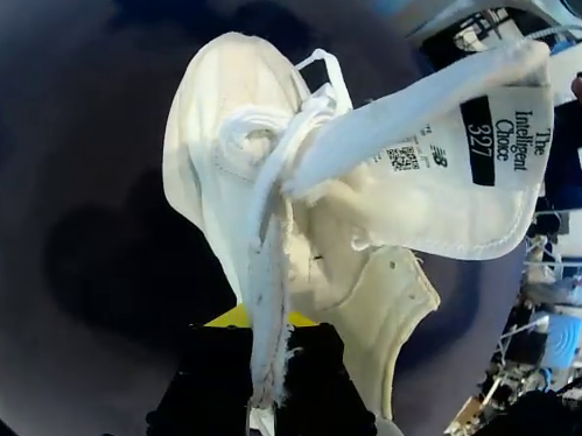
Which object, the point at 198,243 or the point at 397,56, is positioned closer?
the point at 198,243

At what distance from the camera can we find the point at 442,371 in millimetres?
318

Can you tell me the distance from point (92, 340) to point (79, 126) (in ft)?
0.651

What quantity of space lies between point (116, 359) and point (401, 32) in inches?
36.57

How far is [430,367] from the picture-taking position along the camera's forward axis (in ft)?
0.991

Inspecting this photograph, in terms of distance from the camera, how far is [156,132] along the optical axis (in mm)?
178

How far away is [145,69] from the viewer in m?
0.171

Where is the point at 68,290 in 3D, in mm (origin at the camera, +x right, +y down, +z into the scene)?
(-191, 69, 143)

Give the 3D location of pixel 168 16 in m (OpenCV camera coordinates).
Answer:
(-0.127, -0.220, 0.177)

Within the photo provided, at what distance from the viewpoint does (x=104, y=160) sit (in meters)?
0.160

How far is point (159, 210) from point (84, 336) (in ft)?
0.474

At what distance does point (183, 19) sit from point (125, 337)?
0.326 metres

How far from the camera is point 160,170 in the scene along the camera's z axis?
0.179 m

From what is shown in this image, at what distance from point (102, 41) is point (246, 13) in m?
0.168

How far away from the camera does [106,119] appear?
160mm

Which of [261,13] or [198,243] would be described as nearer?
[198,243]

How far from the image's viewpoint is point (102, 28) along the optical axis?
0.148m

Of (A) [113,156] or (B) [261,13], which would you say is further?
(B) [261,13]

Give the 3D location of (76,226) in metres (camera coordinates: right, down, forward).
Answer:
(-0.179, 0.010, 0.150)

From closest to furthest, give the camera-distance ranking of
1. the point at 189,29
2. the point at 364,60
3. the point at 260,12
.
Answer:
the point at 189,29 < the point at 260,12 < the point at 364,60

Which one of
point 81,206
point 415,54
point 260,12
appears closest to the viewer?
point 81,206

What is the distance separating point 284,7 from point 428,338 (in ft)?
1.615

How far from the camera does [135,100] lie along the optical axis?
0.170m
